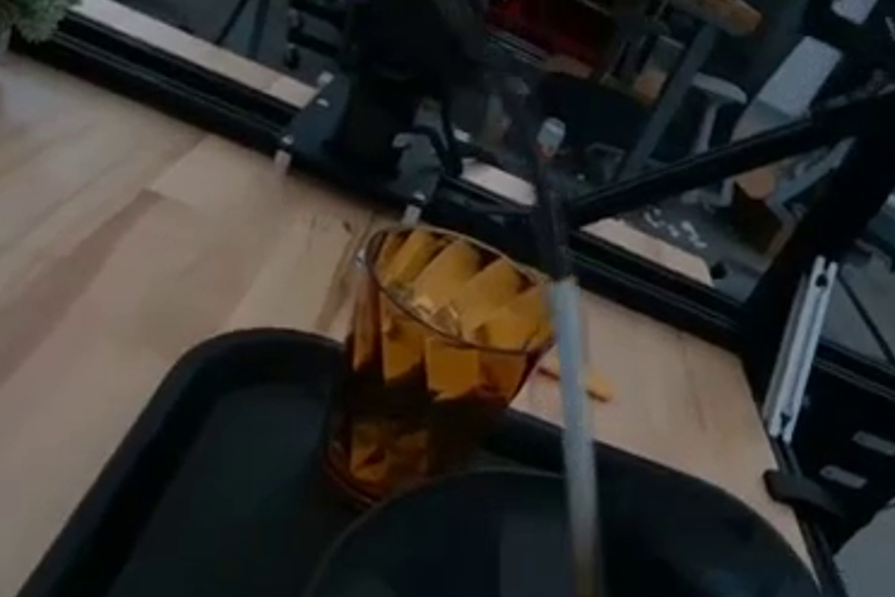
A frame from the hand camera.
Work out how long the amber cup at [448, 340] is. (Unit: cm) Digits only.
11.5
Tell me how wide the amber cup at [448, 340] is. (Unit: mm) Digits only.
74
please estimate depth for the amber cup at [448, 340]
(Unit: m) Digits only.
0.296
